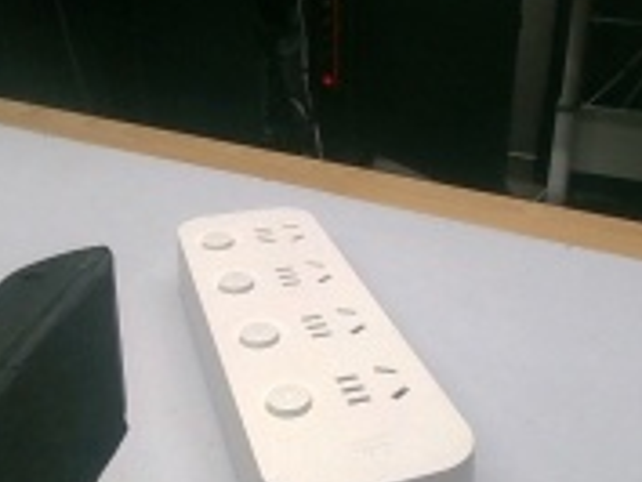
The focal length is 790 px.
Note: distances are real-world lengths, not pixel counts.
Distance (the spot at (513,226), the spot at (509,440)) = 0.23 metres
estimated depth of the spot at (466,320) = 0.37 metres
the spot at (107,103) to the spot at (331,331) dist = 1.57 metres
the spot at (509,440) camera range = 0.29 metres
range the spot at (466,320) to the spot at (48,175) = 0.31 metres
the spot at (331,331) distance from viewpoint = 0.30 metres
